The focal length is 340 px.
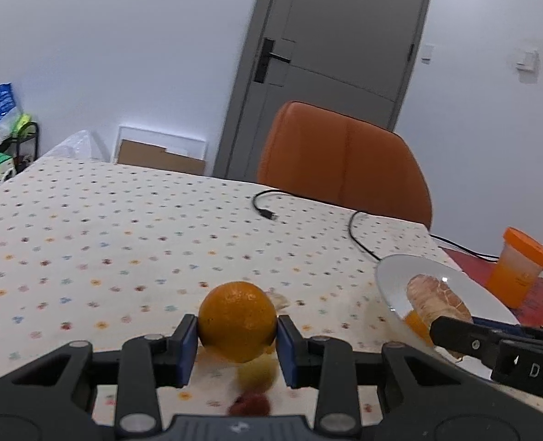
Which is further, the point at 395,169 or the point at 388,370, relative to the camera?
the point at 395,169

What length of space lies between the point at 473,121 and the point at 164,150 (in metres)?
1.395

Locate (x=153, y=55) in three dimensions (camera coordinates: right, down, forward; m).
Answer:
(-0.553, -0.811, 1.452)

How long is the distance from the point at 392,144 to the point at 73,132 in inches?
60.71

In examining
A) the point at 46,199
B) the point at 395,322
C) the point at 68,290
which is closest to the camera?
the point at 68,290

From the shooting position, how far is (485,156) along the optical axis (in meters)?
1.070

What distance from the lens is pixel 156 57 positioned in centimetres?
145.9

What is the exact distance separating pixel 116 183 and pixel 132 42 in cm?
135.4

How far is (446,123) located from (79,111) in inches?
69.15

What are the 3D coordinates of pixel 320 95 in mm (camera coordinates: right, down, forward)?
(258, -632, 1645)

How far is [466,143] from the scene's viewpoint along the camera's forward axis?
1189mm

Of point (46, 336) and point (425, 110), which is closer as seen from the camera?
point (46, 336)

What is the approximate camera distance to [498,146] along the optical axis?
1.009m

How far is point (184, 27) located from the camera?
4.656ft

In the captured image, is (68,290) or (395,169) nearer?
(68,290)

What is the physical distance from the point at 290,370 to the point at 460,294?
348mm

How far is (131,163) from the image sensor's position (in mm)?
1580

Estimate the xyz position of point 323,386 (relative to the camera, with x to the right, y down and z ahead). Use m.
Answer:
(0.013, 0.039, 0.074)

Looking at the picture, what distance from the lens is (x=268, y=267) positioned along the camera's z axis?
0.342m

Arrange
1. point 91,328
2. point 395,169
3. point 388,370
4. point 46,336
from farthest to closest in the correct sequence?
point 395,169
point 91,328
point 46,336
point 388,370

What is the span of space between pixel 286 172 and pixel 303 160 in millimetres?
61

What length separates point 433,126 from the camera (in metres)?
1.415

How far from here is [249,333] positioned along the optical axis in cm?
13.3
